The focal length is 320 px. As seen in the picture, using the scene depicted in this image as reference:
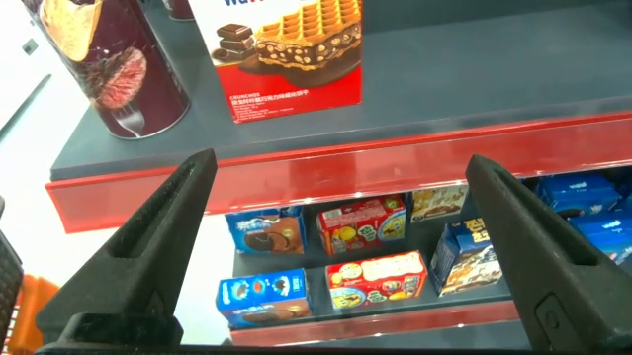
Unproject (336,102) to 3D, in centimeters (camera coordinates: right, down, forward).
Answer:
(1.4, -5.1, 22.3)

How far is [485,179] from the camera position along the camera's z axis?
0.361 feet

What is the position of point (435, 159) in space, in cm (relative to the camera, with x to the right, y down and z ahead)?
(7.7, -1.1, 20.8)

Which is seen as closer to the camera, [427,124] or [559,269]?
[559,269]

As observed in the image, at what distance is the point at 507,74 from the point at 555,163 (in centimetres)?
7.3

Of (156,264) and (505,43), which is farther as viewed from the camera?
(505,43)

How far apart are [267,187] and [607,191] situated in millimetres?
522

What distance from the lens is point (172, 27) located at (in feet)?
1.135

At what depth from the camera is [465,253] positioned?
1.384 ft

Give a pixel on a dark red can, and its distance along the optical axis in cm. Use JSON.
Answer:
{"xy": [112, 68], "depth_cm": 19.1}

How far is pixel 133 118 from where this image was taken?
0.218 meters

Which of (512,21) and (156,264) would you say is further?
(512,21)

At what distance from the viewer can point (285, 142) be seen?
0.211 metres

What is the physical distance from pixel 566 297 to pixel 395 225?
480 millimetres

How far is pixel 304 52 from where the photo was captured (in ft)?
0.642

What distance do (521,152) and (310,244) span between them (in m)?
0.424

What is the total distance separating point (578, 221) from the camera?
45.8 cm

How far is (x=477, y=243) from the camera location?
1.364ft
